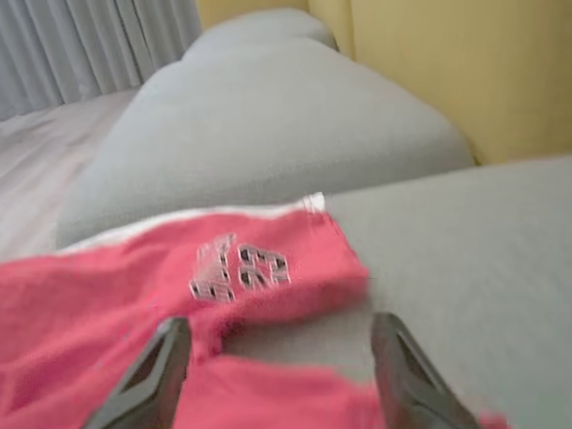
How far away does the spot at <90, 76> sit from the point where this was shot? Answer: 348.5 centimetres
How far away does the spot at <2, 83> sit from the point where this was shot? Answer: 343.7 centimetres
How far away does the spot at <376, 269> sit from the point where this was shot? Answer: 26.2 centimetres
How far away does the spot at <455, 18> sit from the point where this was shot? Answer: 65.8 centimetres
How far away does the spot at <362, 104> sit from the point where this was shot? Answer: 67.9 centimetres
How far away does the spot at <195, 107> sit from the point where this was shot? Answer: 78.8 centimetres
